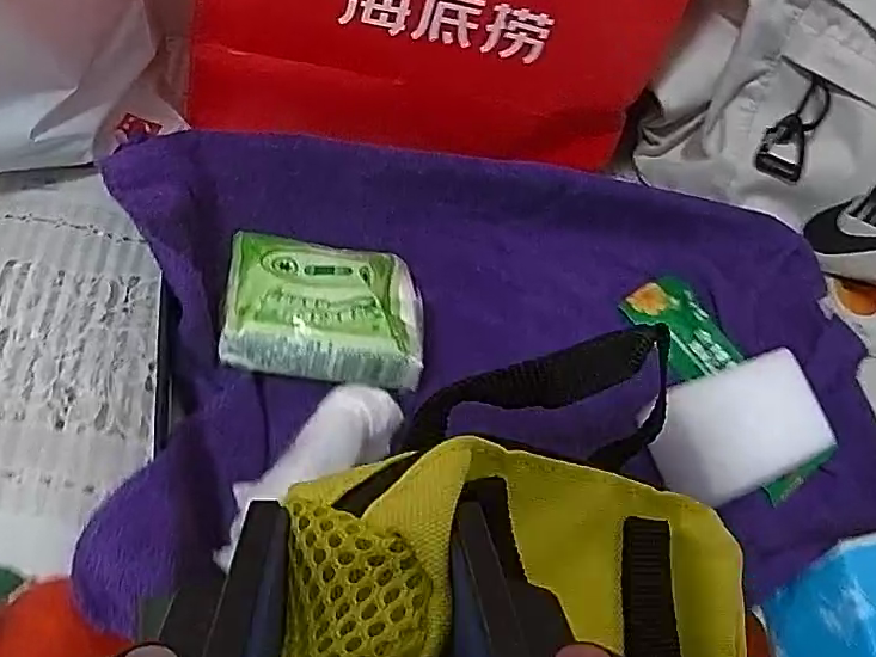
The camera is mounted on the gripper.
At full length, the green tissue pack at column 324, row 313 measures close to 0.07m.
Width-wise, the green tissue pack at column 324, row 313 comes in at 0.05m.
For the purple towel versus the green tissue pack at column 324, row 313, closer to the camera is the green tissue pack.
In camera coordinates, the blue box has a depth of 0.20m.
